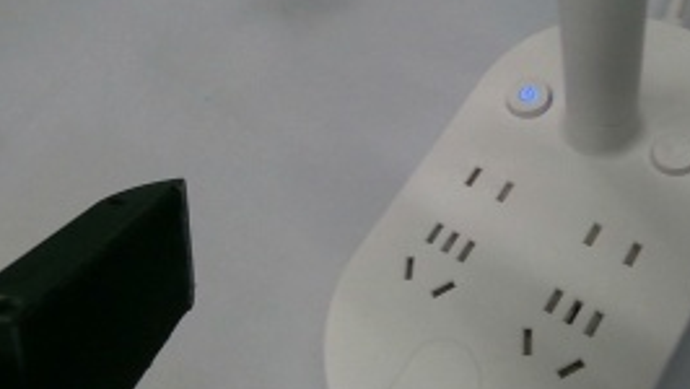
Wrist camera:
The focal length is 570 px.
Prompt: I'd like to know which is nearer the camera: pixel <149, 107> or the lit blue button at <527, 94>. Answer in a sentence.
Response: The nearer one is the lit blue button at <527, 94>.

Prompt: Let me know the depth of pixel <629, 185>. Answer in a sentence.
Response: I'd say 169 mm.

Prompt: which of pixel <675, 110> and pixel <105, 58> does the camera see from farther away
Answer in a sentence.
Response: The more distant is pixel <105, 58>.

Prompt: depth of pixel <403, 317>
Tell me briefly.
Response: Around 178 mm.

